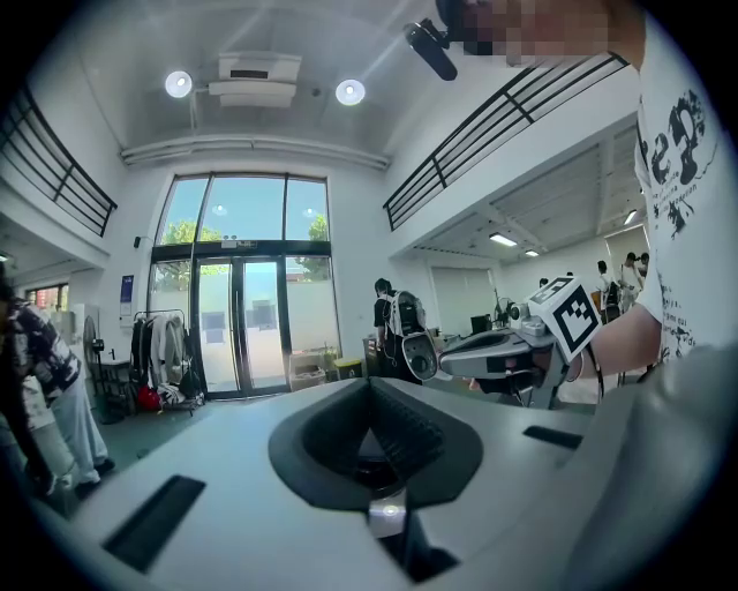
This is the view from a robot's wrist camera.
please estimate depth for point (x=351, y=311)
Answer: Approx. 12 feet
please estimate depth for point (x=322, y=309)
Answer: Approx. 12 feet
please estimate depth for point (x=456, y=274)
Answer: Approx. 17 feet
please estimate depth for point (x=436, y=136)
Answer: Approx. 9 feet
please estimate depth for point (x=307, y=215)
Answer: Approx. 12 feet
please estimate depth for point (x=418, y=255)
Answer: Approx. 15 feet
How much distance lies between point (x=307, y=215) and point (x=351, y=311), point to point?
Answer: Approx. 8 feet
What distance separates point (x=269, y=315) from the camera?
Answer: Approx. 10 feet
